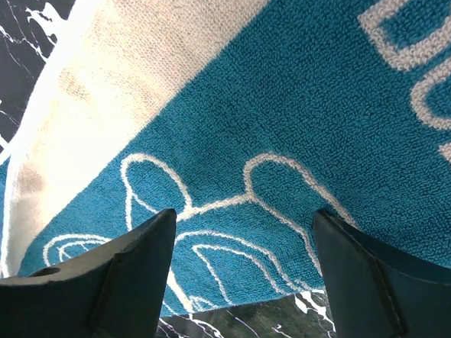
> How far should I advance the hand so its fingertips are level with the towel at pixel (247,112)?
0.023 m
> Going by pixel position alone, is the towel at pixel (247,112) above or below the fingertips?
above
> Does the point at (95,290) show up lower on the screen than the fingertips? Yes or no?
yes
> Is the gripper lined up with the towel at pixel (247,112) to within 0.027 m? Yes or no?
no
